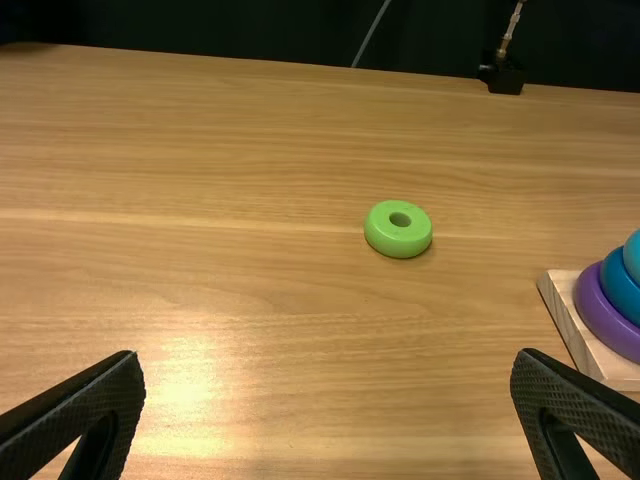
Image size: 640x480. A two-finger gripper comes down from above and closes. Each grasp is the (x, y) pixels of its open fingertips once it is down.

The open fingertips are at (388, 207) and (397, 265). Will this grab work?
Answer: Yes

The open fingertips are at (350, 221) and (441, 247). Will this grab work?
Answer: Yes

